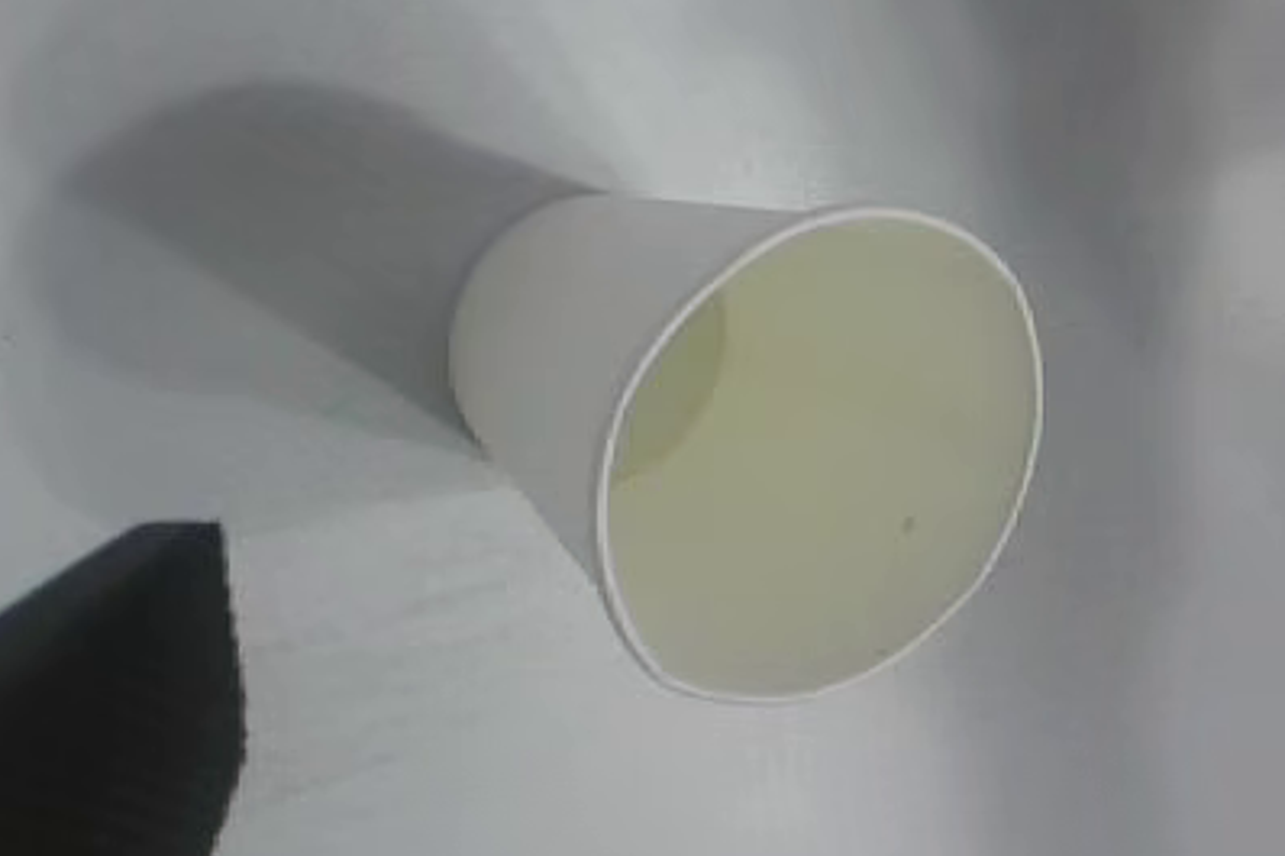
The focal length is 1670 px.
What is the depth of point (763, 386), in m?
0.281
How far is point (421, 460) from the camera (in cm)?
26.7
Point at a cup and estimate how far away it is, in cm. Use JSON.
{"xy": [763, 415], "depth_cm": 27.8}
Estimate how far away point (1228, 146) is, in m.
0.361
